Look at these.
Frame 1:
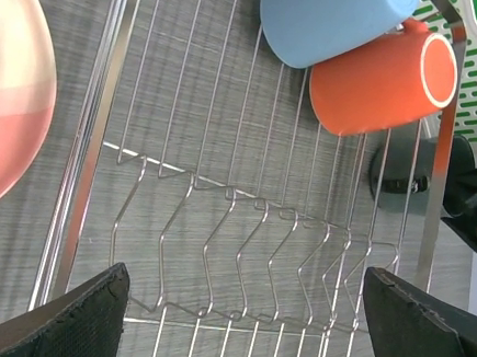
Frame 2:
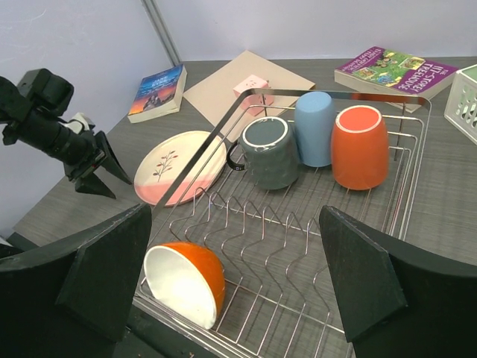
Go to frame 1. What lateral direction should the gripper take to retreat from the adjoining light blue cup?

Left.

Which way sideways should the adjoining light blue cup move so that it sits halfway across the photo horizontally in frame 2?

Left.

